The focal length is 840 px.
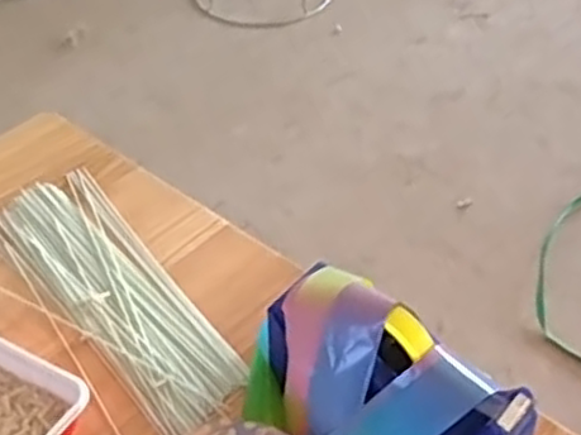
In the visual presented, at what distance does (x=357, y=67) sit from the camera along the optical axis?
1.872 metres

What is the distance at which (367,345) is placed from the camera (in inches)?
22.35

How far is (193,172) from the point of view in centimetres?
163.7

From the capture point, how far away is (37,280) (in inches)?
30.22

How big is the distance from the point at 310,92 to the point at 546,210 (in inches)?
21.93

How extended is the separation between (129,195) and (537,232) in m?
0.909

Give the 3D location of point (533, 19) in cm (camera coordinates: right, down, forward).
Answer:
(57.7, -46.7, 200.1)

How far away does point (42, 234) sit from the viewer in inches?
32.03

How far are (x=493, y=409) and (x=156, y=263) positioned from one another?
1.178 feet

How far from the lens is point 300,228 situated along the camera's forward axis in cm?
152.9

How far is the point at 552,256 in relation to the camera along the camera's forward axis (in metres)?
1.462

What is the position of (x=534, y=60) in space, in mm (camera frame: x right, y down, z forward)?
(560, -359, 1927)

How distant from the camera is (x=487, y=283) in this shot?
142.4 cm

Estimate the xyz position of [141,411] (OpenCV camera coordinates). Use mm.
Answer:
(-118, 154, 660)

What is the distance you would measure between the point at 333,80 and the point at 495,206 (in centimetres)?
47.7

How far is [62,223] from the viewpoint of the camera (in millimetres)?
823

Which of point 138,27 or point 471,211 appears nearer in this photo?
point 471,211

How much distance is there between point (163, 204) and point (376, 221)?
0.737 metres

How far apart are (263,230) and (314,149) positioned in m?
0.222
